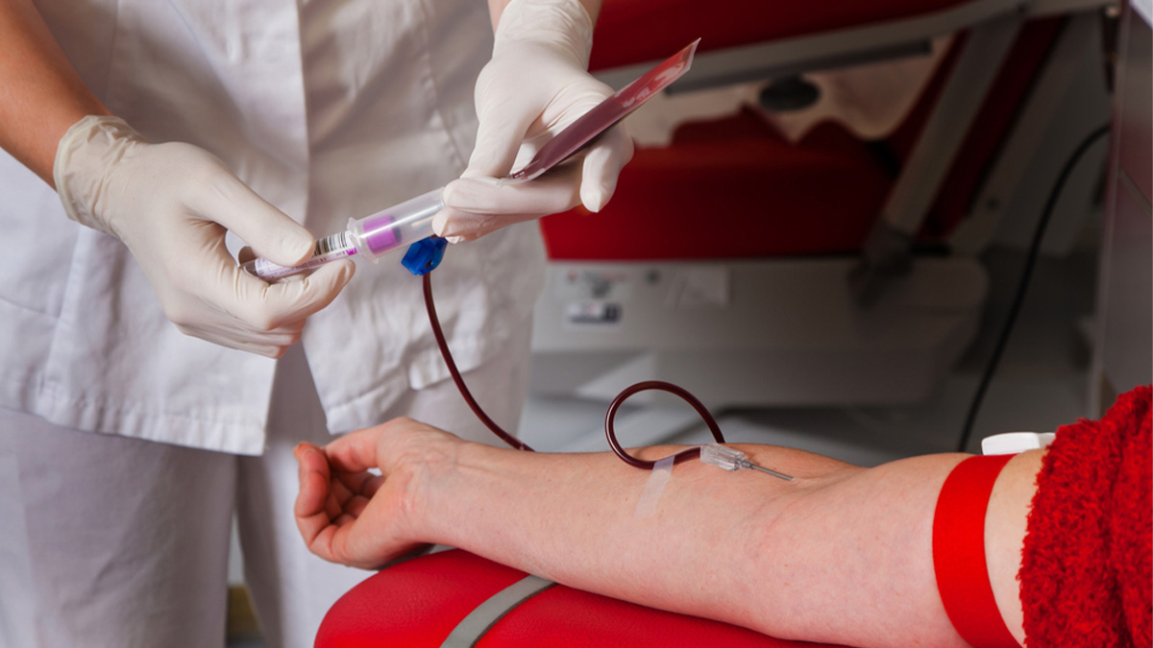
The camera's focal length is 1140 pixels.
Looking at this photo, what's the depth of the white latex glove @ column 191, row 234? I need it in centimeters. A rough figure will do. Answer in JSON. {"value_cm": 59}
